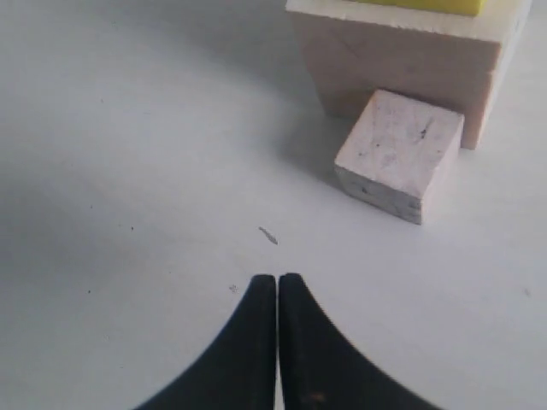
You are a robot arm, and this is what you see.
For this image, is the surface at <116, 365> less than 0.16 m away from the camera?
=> Nope
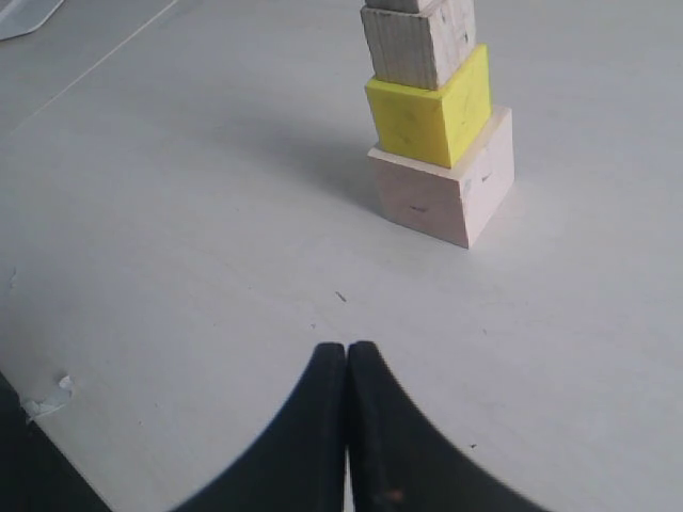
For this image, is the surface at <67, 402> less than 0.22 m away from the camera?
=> Nope
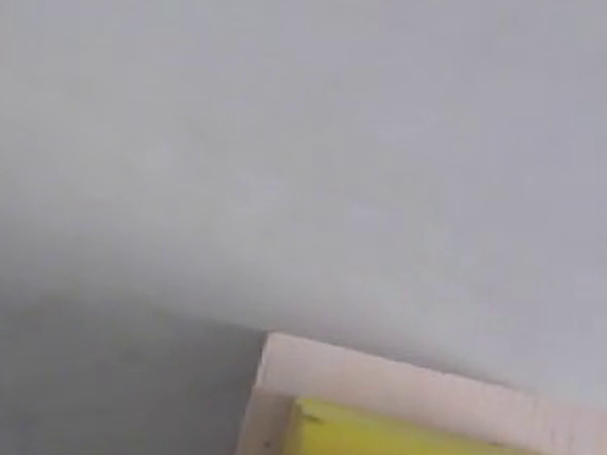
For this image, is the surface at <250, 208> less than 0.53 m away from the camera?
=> Yep
